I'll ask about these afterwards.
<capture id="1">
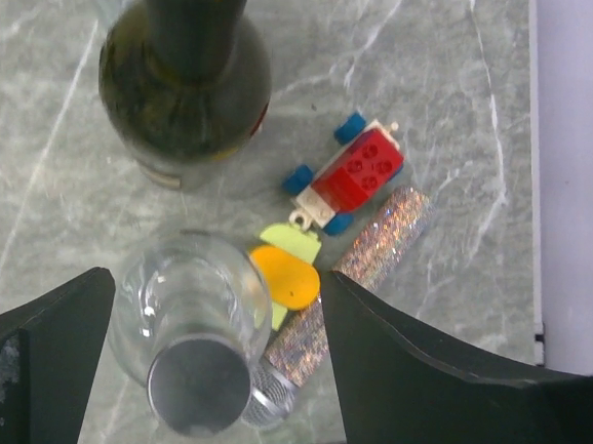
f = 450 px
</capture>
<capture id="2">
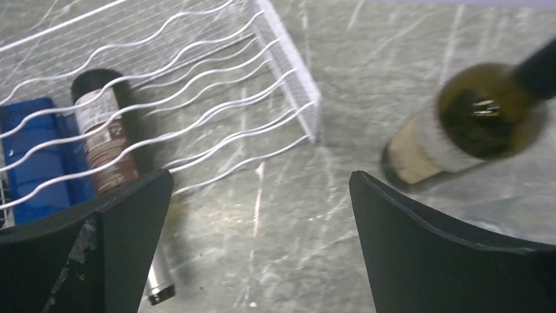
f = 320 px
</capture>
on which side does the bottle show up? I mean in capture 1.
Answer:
left
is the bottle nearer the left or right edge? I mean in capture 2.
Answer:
right
